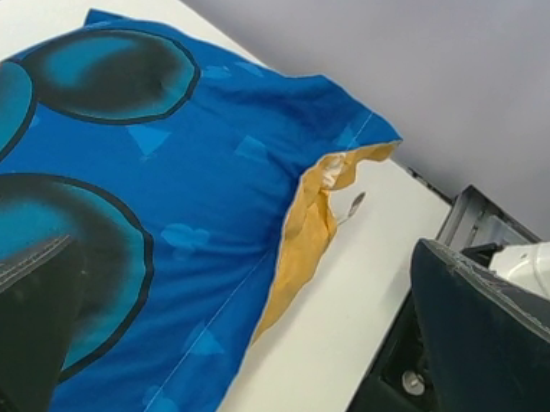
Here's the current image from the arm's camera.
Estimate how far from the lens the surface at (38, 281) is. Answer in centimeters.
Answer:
12.1
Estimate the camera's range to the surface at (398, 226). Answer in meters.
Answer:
0.827
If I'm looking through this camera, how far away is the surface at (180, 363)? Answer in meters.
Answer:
0.383
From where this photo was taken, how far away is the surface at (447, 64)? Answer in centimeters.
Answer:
81.6
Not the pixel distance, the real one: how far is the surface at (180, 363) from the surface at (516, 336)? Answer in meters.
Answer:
0.321
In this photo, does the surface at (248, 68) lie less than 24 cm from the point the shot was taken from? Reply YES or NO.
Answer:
NO
